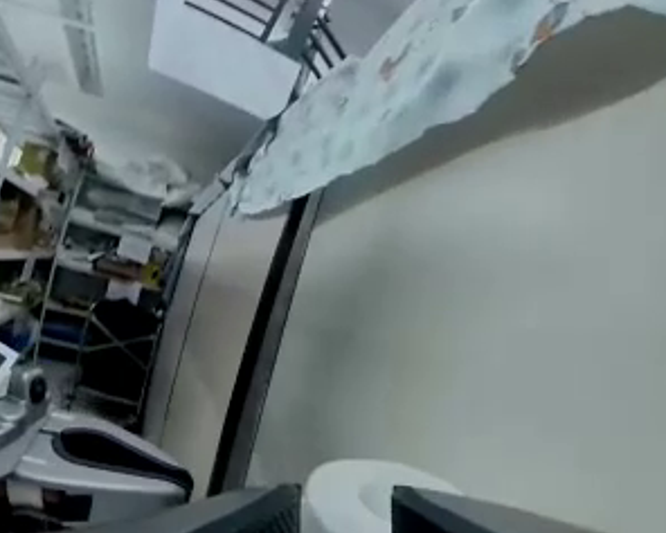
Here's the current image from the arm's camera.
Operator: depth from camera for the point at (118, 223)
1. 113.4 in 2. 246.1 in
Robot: 1.
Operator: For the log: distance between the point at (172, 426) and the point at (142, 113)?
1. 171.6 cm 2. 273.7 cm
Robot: 2.
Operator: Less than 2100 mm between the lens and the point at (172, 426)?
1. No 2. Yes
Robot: 2.
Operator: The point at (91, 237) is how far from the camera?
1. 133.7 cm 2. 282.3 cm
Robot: 2.
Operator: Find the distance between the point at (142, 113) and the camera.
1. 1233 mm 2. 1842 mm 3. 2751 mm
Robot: 3.
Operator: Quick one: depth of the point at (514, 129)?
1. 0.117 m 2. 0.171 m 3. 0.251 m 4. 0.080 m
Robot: 3.
